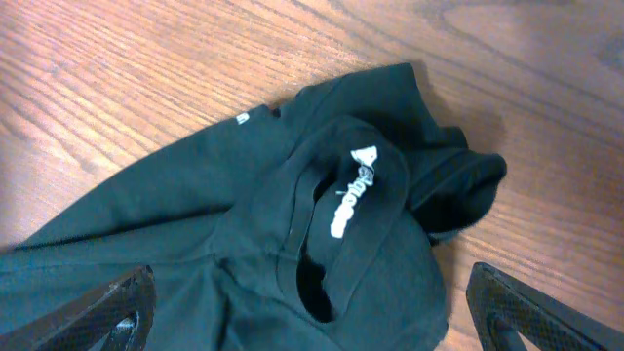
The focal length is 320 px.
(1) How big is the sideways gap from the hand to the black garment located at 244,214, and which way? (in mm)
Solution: Left: 45mm.
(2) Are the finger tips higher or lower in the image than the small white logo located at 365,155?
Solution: Lower.
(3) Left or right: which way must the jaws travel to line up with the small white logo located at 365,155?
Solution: Right.
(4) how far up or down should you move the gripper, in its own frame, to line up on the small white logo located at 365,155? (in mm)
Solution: Up: 3mm.
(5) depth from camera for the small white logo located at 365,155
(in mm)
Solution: 187mm.
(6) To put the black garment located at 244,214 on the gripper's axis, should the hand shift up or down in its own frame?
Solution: Down.
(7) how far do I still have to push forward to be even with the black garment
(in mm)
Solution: 116mm.
